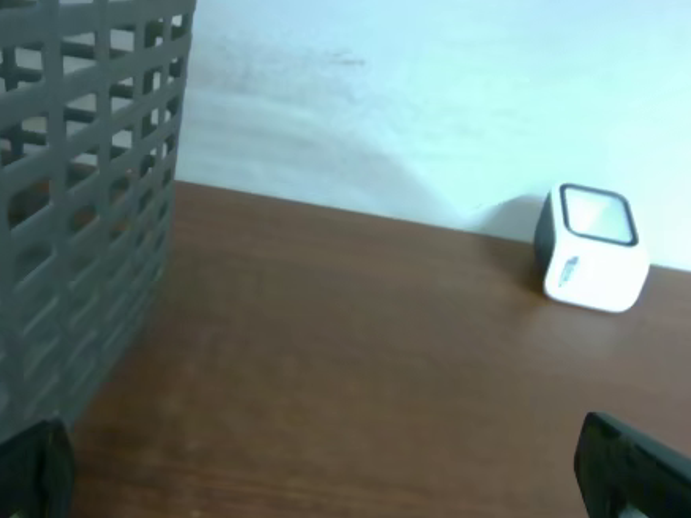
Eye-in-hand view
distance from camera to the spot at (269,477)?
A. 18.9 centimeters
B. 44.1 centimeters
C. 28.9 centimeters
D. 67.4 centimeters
C.
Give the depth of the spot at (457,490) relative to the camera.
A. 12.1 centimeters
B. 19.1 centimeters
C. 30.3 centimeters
C.
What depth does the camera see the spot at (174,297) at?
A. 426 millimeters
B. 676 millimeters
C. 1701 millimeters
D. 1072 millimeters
A.
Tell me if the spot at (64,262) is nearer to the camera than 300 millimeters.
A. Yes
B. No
A.
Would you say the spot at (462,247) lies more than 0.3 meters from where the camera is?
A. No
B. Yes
B.
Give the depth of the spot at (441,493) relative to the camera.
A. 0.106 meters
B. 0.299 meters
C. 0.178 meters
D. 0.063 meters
B.
